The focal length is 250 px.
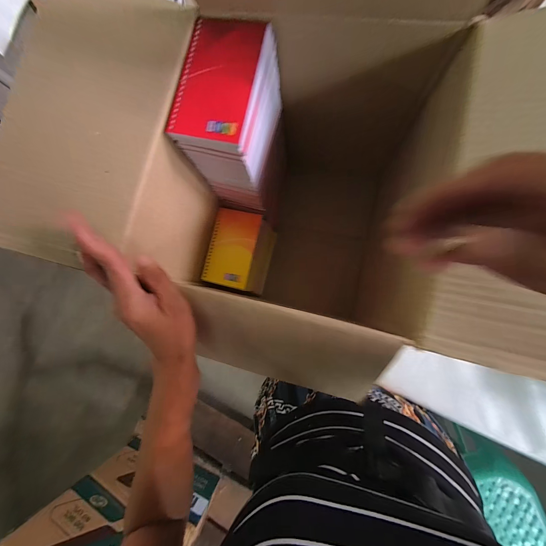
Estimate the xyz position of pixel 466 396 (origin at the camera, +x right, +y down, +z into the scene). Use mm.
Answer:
(354, 225, 462)

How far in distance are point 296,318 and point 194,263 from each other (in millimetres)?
248

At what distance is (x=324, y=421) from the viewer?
1.099 ft

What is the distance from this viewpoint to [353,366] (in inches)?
10.04

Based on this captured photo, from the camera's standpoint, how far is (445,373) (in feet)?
1.572

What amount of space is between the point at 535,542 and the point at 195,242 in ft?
3.505

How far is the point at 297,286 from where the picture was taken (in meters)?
0.528

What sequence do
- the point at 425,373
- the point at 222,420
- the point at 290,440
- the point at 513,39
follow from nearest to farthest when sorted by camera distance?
1. the point at 513,39
2. the point at 290,440
3. the point at 425,373
4. the point at 222,420

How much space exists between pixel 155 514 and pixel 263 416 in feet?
0.635

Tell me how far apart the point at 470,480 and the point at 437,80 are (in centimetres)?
48.9

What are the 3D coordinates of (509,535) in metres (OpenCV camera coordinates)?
(0.584, 0.648, 0.625)

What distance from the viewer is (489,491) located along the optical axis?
646mm

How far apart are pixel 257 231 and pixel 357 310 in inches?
9.50

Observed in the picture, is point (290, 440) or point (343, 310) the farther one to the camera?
point (343, 310)

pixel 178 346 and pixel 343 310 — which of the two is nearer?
pixel 178 346

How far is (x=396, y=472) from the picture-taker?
0.275 m

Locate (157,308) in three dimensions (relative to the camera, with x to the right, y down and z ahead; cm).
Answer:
(-10.2, 3.2, 22.2)

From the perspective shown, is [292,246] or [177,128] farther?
[292,246]

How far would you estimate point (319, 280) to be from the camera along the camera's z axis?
0.522m

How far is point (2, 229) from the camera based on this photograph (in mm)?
243

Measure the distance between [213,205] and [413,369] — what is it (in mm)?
492

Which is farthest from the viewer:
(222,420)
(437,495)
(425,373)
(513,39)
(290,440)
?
(222,420)

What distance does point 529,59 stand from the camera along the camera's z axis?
0.668 ft
